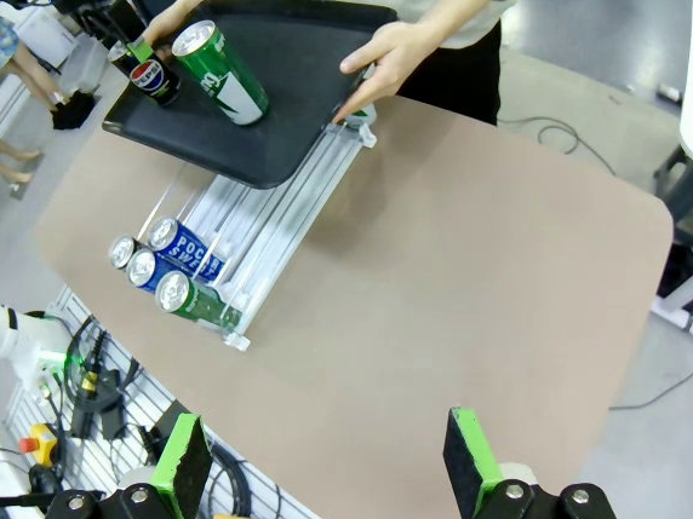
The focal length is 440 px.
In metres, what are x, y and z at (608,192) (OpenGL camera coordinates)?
(0.363, 0.096, -0.534)

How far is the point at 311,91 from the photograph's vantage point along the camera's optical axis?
49.8 cm

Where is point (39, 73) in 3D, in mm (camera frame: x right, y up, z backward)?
(-2040, 1285, -2262)

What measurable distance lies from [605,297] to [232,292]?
1.708 feet

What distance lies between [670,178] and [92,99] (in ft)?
11.079

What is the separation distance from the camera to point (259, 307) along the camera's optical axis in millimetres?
628

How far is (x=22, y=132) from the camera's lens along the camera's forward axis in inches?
117.27

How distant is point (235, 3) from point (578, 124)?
4.793 ft

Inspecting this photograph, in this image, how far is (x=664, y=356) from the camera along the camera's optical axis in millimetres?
1208

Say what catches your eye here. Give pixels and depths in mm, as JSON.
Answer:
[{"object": "tray", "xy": [293, 119], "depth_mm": 492}]

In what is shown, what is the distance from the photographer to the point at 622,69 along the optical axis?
1.566 m

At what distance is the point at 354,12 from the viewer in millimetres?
501

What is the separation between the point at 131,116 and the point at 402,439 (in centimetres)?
60.8

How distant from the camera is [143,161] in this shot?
83.6 centimetres

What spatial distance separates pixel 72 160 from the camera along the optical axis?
8.135ft

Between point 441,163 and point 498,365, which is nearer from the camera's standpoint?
point 498,365

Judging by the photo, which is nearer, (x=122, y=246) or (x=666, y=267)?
(x=122, y=246)

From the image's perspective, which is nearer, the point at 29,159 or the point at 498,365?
the point at 498,365
